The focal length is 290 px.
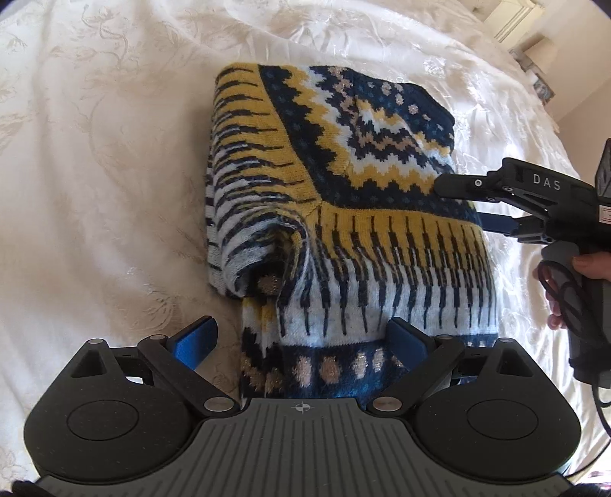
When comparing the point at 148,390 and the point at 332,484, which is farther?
the point at 148,390

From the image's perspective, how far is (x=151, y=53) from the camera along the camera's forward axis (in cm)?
20.8

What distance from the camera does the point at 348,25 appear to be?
0.308 meters

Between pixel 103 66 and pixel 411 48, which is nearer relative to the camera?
pixel 103 66

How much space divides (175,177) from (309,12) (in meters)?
0.322

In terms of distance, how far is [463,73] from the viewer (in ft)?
1.297

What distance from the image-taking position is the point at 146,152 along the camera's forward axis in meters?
0.173

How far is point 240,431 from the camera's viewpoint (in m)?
0.052

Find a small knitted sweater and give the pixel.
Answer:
(343, 183)

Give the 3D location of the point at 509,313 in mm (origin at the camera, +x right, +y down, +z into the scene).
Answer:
(239, 67, 260)

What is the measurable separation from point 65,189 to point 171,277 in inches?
3.99

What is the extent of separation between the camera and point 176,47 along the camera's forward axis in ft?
0.705

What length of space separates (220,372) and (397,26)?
56.5 centimetres

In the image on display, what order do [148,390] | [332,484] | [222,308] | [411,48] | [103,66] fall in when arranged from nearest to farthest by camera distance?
1. [332,484]
2. [148,390]
3. [222,308]
4. [103,66]
5. [411,48]

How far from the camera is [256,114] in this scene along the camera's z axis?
0.171 metres

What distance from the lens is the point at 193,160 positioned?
184mm

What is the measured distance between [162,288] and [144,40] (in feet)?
0.922

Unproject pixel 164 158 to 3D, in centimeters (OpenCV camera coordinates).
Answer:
(-9.8, -6.9, 17.7)
